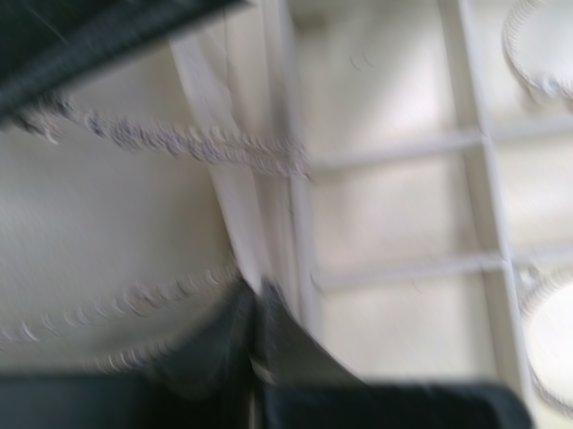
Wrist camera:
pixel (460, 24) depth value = 20.0 cm.
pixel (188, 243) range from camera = 17.2 cm.
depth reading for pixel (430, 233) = 21.3 cm.
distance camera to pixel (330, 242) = 22.1 cm.
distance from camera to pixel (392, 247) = 21.5 cm.
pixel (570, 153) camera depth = 20.6 cm.
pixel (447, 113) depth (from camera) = 21.9 cm.
